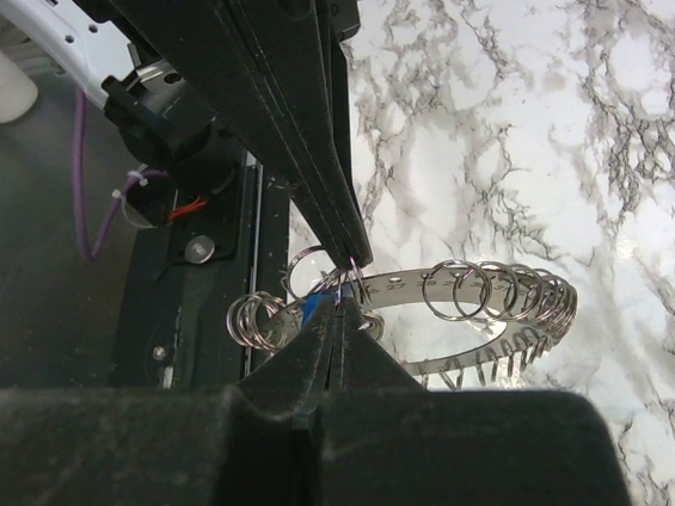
1. camera to the point at 544,332 longer than camera to the point at 59,320? Yes or no?
No
2. the depth at the point at 117,345?
0.430 m
3. Please estimate how far the point at 59,60 lies from the point at 263,116.
0.328 m
4. I'd like to know how much farther the point at 176,320 is than the point at 59,60 from where the camera is.
0.068 m
5. Depth to the point at 263,116, please.
0.119 m
6. What's the distance from my viewpoint to the point at 300,4?
0.108 m
